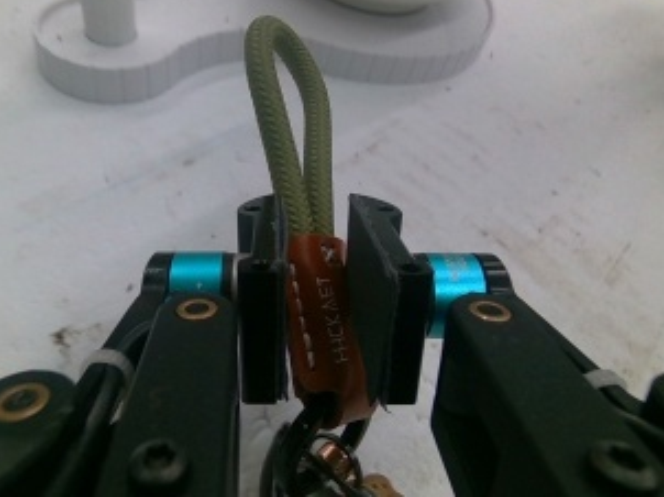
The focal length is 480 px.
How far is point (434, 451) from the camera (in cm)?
12.7
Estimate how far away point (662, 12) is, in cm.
34.5
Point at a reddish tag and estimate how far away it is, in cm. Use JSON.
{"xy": [328, 372], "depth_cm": 9.2}
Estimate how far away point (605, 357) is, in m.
0.155
